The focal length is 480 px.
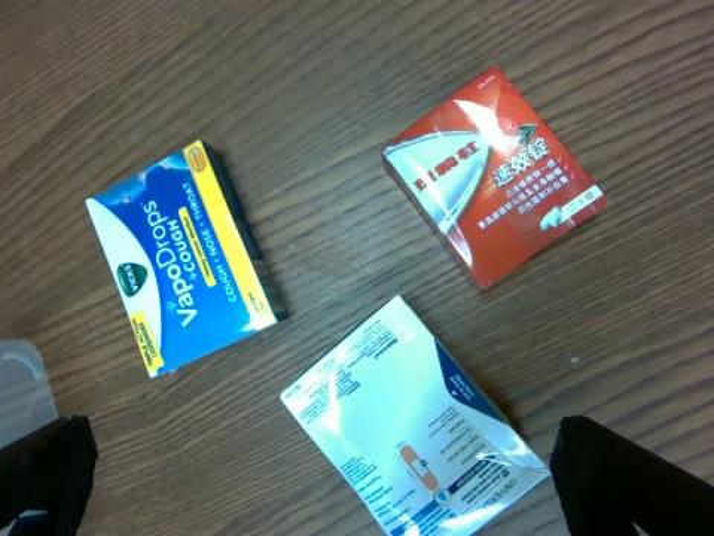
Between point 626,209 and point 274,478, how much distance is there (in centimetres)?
24.3

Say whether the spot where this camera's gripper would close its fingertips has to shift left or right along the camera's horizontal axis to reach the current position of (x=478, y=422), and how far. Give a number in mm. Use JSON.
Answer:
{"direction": "right", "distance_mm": 65}

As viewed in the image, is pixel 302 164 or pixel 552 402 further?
pixel 302 164

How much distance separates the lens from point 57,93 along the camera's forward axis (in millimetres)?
307

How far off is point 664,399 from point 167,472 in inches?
10.99

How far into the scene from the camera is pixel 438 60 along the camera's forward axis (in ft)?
0.90

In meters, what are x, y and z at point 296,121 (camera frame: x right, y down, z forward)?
(-0.036, -0.087, 0.285)

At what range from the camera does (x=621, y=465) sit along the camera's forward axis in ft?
0.25

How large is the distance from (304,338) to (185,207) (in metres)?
0.10

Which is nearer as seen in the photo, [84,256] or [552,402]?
[552,402]

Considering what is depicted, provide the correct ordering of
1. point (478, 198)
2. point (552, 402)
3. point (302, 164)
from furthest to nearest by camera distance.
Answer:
point (302, 164), point (552, 402), point (478, 198)

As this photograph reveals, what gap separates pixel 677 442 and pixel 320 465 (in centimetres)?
18.4

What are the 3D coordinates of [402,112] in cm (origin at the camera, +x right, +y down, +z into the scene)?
(2.5, -8.8, 27.7)

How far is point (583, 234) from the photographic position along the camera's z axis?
0.862 feet

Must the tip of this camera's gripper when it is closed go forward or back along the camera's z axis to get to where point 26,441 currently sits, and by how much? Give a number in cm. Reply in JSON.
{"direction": "back", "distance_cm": 2.0}

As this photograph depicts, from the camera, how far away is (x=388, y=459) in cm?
23.4

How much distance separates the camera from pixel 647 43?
26.2 centimetres

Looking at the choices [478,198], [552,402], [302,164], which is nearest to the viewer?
[478,198]

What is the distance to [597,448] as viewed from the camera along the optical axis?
83mm

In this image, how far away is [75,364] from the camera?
298mm

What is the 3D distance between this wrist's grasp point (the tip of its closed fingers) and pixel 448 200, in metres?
0.17

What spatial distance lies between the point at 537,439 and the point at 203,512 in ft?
0.65

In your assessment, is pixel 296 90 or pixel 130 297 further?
pixel 296 90

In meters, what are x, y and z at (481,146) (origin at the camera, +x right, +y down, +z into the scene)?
(0.060, -0.060, 0.242)

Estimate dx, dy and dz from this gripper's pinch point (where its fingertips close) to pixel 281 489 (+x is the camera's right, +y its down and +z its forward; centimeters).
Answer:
(-3.6, 9.4, 18.3)

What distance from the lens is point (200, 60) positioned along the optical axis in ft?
0.96

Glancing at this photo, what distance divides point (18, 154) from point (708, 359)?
427 millimetres
